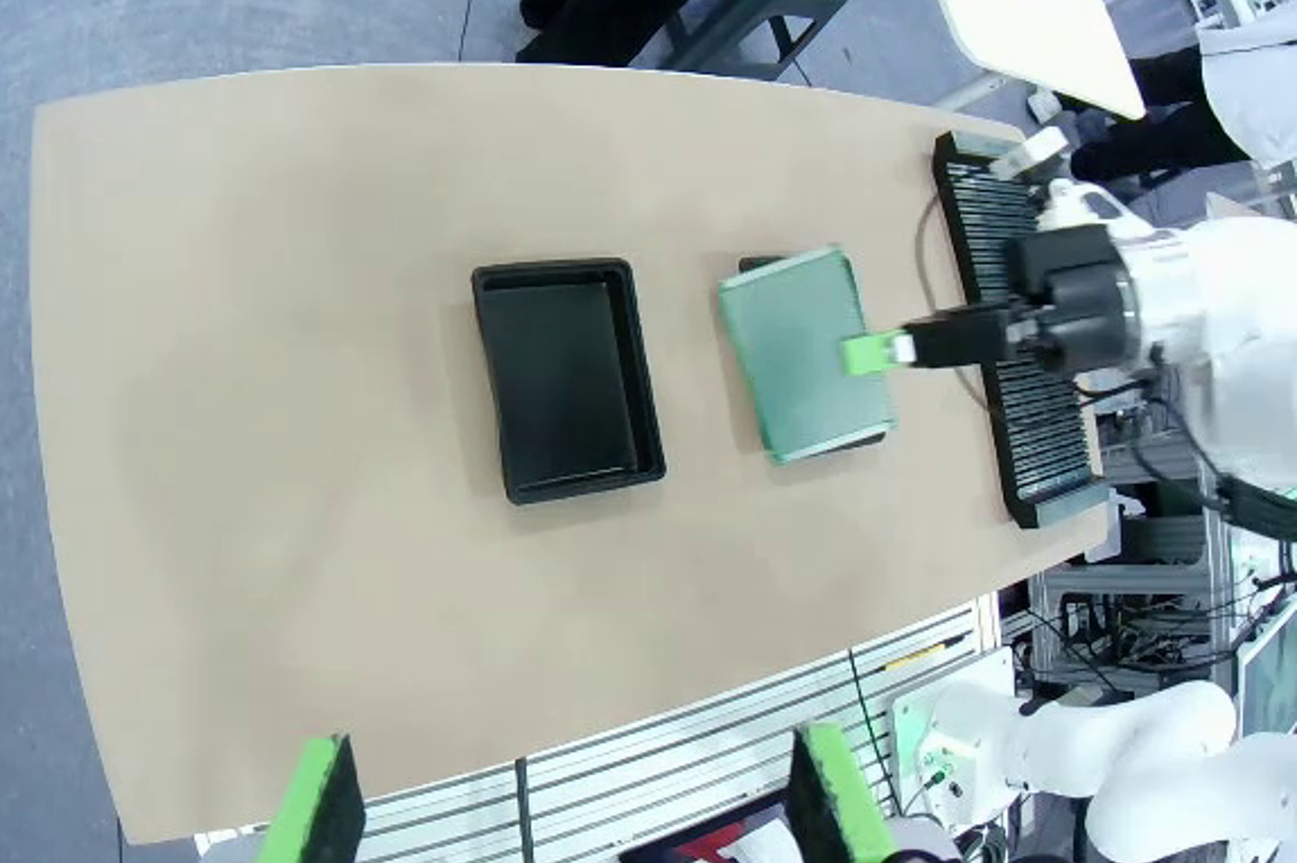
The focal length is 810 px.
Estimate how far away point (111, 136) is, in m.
0.531
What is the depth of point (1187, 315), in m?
0.379
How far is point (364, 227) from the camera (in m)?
0.611
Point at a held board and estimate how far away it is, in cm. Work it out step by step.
Pixel: (810, 358)
Edges: (777, 259), (840, 447)
Apparent size = √((840 - 777)² + (447 - 259)²) = 198 px
True size ≈ 18.7 cm
Depth = focal length × true size / apparent size = 810 × 18.7 / 198 = 76.5 cm
